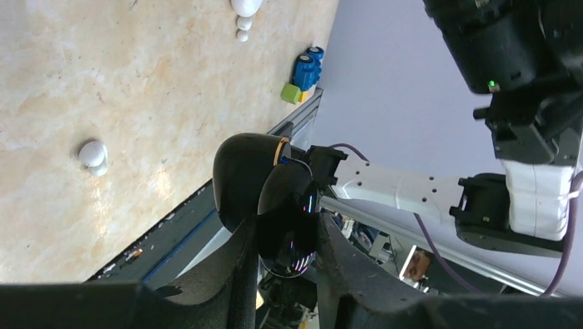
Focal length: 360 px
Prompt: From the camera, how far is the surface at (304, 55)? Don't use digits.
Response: Sixty-five centimetres

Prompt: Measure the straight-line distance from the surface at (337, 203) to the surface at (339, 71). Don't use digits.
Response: Thirty-six centimetres

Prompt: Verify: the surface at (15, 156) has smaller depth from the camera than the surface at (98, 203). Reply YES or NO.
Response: YES

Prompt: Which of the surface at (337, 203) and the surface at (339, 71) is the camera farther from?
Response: The surface at (337, 203)

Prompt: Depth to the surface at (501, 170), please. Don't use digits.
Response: Eighty-four centimetres

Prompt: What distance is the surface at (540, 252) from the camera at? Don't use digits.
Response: Forty-three centimetres

